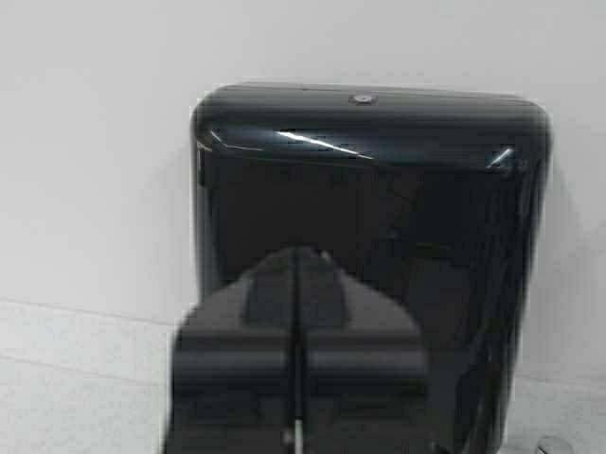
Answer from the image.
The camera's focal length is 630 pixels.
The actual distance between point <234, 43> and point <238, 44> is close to 4 millimetres.
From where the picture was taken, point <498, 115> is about 494 millimetres away.
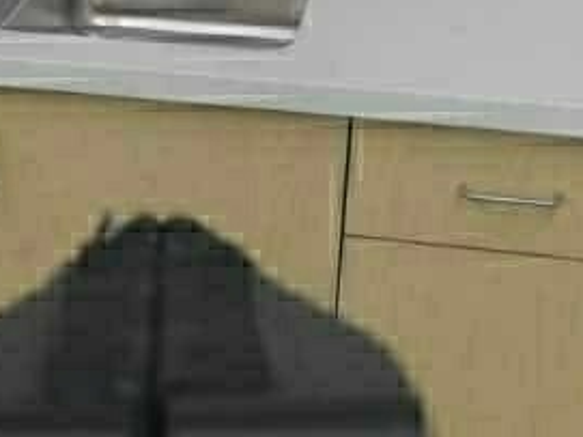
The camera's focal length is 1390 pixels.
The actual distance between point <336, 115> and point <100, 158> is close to 263 millimetres.
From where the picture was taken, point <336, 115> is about 1381 millimetres away.
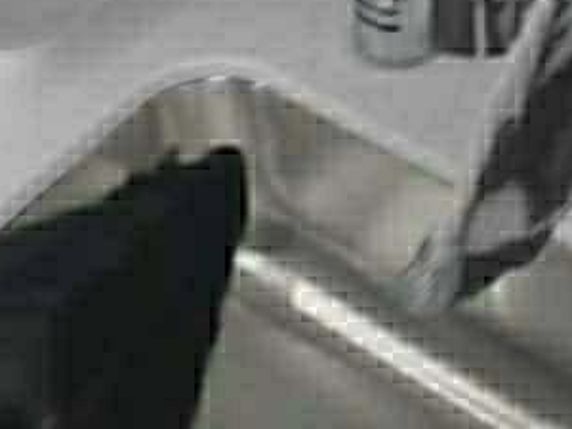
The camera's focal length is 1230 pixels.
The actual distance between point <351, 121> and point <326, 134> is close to 11 millimetres.
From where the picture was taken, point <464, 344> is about 462 millimetres away.
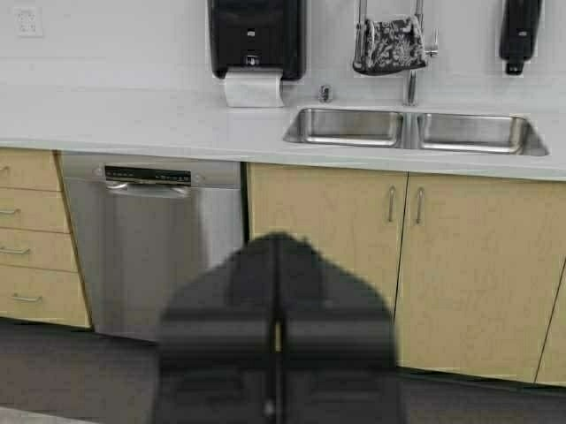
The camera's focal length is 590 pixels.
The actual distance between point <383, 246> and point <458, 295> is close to 258 millimetres.
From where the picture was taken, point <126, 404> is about 1826 millimetres away.
